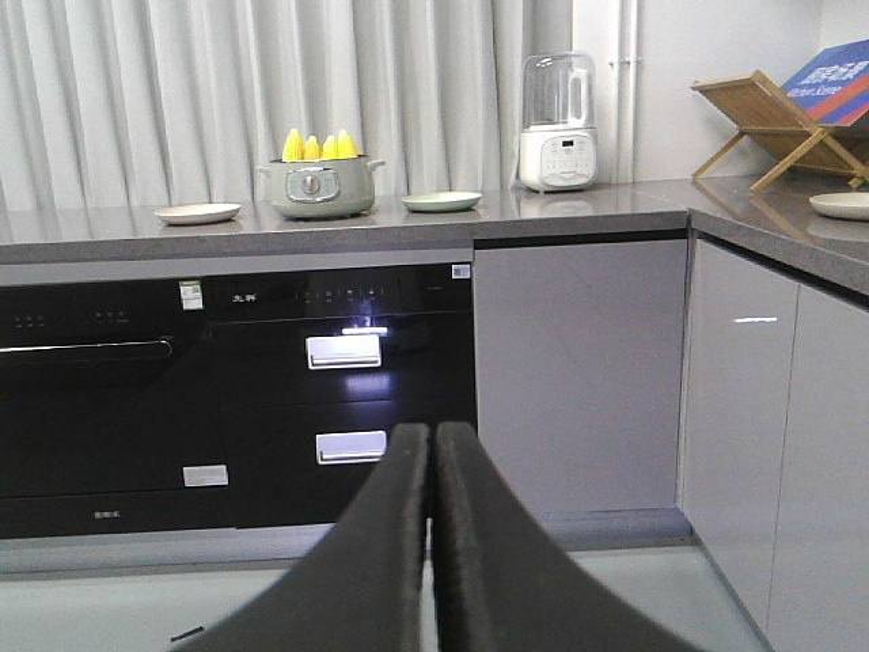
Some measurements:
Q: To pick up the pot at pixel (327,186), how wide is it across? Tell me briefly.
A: Probably around 0.13m.
